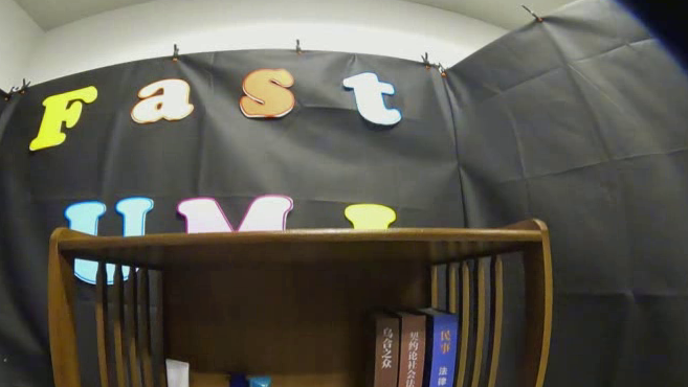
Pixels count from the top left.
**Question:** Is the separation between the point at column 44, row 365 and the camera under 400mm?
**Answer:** No.

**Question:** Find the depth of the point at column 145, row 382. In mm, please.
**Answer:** 415mm.

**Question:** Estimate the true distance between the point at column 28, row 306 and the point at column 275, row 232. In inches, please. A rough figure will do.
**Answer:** 44in.

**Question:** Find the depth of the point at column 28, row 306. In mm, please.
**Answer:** 718mm.

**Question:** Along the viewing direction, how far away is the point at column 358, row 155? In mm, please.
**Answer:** 1257mm.

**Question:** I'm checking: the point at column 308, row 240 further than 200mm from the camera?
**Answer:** Yes.

